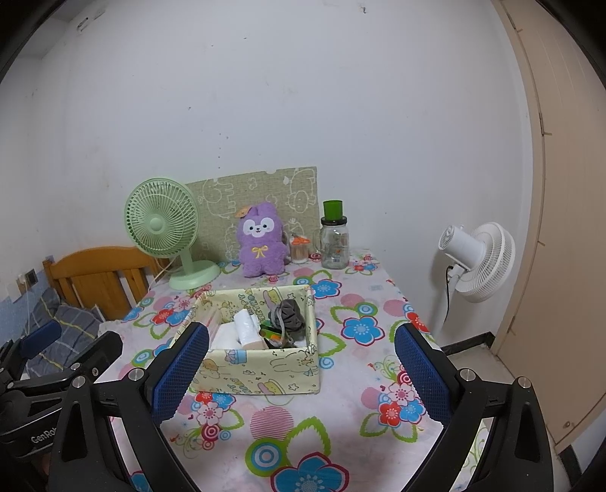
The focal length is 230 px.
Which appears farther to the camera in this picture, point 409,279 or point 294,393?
point 409,279

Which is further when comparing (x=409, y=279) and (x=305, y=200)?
(x=409, y=279)

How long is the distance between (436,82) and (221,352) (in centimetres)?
99.5

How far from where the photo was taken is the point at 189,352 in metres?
0.085

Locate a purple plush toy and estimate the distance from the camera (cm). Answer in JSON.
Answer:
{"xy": [261, 240], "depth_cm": 63.5}

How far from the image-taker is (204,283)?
2.074 ft

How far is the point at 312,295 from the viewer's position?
368mm

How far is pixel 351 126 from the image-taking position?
627 mm

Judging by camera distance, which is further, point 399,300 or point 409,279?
point 409,279

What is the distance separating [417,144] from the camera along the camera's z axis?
64.7cm

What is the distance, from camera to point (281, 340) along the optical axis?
318 millimetres

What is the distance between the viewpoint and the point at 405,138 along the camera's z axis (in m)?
0.641

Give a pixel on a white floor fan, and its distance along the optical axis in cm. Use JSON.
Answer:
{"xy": [478, 260], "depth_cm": 59.6}

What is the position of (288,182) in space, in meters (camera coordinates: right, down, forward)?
(-0.039, -0.236, 0.693)

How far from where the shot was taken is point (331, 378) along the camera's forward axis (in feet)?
1.030

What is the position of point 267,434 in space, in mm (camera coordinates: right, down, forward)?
(-42, 221, 233)

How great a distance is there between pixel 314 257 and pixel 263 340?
44.7cm

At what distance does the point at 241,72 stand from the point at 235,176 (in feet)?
1.166

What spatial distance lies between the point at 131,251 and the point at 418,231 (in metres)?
1.064

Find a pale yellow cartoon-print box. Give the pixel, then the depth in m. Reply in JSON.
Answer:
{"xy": [261, 369], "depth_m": 0.262}

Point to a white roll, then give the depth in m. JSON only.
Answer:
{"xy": [245, 324], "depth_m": 0.323}
